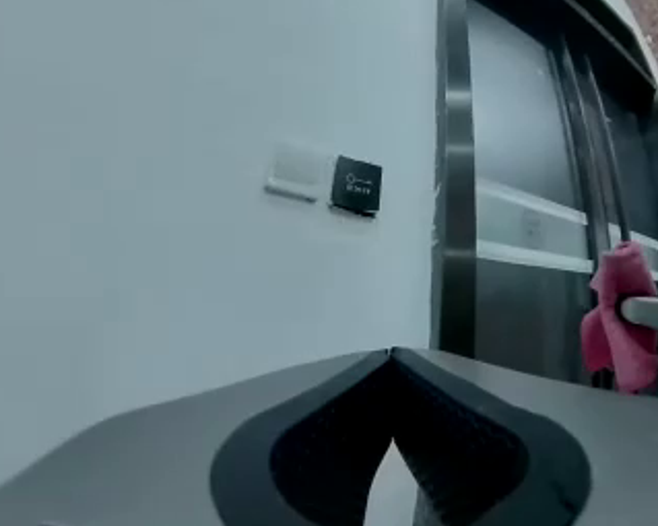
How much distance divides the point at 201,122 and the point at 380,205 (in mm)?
316

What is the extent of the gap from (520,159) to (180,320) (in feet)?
3.35

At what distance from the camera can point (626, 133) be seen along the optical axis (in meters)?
1.16

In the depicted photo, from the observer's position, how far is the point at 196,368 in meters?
0.42

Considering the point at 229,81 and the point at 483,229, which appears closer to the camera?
the point at 229,81

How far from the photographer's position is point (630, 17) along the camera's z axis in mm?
1412

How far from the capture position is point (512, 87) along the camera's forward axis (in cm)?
89.9

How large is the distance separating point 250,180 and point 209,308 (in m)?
0.19

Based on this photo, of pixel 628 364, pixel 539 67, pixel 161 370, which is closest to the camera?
pixel 628 364

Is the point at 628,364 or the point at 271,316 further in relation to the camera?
the point at 271,316

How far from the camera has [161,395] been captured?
1.334 feet

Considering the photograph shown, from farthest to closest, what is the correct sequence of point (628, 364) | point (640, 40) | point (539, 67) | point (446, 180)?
point (640, 40)
point (539, 67)
point (446, 180)
point (628, 364)

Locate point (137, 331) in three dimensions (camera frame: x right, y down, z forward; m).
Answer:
(-0.250, 0.096, 0.407)

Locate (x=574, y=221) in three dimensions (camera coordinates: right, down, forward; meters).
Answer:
(0.884, -0.109, 0.909)

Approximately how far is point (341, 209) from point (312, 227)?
5.6 cm

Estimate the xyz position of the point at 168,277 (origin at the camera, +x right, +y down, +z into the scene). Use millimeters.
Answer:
(-215, 25, 423)

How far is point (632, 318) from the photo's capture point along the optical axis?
220 millimetres

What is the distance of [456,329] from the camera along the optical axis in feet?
1.61

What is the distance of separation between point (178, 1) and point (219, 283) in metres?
0.50

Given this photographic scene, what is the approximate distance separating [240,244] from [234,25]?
39.4cm

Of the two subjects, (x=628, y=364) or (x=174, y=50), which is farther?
(x=174, y=50)

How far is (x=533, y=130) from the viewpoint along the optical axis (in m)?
0.90

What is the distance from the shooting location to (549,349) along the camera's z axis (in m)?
0.82
